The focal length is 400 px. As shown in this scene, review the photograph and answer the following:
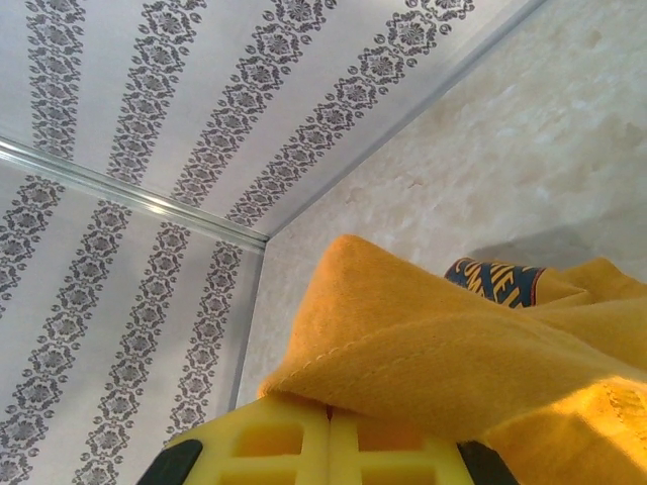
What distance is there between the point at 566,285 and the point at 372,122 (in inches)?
17.89

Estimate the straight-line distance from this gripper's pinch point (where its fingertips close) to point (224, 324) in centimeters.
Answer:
86.1

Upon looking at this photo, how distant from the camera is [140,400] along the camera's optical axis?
76.9cm

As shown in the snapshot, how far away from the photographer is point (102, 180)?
849 mm

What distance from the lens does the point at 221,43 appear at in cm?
54.5

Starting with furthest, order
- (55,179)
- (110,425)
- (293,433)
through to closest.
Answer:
(55,179), (110,425), (293,433)

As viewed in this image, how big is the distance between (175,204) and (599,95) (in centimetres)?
82.2

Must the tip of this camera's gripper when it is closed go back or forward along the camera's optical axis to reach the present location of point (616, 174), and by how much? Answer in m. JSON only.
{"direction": "forward", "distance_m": 0.199}

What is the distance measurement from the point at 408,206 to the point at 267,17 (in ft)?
0.992

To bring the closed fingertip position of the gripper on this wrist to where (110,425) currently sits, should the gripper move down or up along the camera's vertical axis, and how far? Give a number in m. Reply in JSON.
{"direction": "down", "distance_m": 0.297}

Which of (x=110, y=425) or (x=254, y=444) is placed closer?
(x=254, y=444)

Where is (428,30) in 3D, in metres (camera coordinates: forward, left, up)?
(0.494, -0.131, 0.270)

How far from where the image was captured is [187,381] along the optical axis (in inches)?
32.54

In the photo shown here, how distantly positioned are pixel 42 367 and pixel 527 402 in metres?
0.855

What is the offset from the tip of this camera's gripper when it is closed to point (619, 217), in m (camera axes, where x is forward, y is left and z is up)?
(0.187, -0.210, 0.056)

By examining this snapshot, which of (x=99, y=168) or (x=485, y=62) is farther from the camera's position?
(x=99, y=168)

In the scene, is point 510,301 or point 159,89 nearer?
point 510,301

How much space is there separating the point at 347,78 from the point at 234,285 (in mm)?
568

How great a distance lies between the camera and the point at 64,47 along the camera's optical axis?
578 millimetres

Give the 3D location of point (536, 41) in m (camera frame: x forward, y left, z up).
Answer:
(0.406, -0.219, 0.211)

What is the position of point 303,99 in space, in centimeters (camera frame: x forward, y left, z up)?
(61.6, 3.1, 22.9)

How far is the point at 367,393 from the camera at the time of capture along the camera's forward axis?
0.069 m

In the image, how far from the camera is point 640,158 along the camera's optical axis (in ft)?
0.922

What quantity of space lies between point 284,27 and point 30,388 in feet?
2.377

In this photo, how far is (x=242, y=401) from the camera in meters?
0.767

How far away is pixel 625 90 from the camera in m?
0.307

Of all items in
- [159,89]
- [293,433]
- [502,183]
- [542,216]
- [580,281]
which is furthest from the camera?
[159,89]
